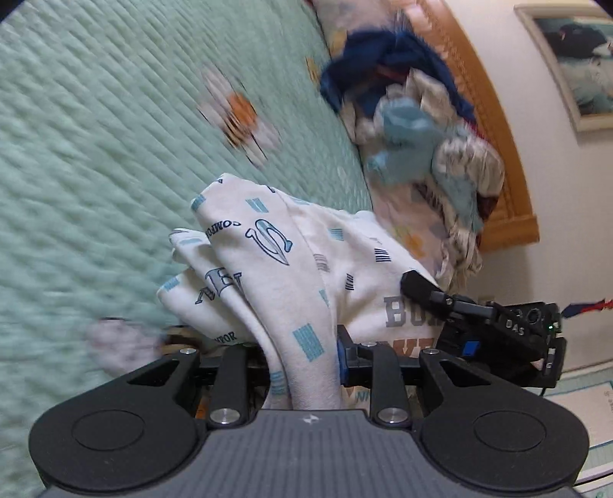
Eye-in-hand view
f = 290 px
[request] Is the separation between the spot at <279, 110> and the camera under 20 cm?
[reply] No.
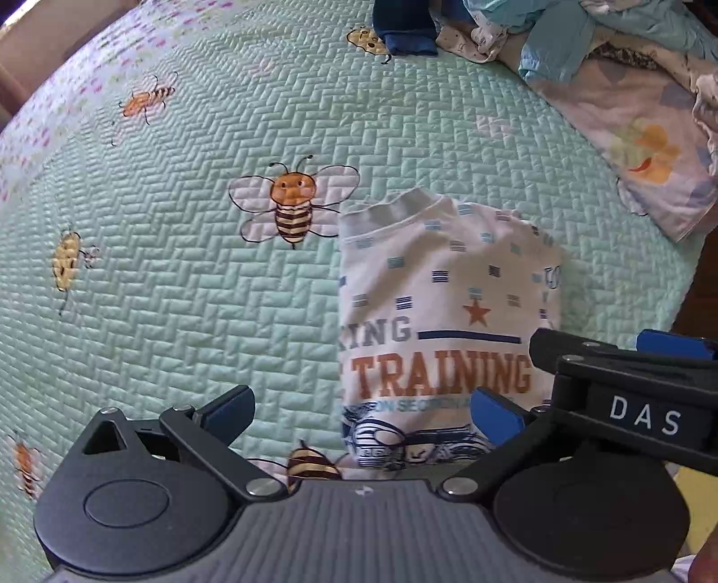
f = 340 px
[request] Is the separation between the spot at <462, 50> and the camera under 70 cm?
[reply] Yes.
